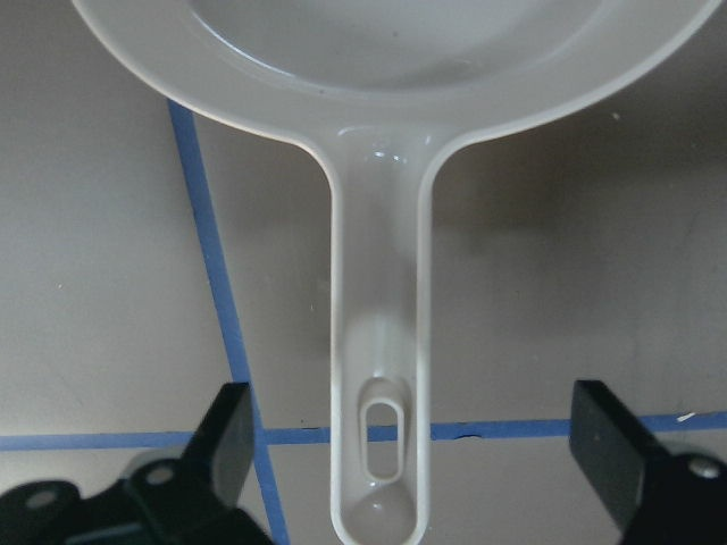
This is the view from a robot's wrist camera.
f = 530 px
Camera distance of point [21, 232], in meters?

0.250 meters

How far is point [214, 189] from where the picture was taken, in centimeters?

23.4 centimeters

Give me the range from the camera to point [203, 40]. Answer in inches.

8.2 inches

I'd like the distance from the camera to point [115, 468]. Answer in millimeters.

296 millimeters

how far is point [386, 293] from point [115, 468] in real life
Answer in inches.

8.2 inches

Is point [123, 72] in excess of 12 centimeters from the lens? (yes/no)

yes

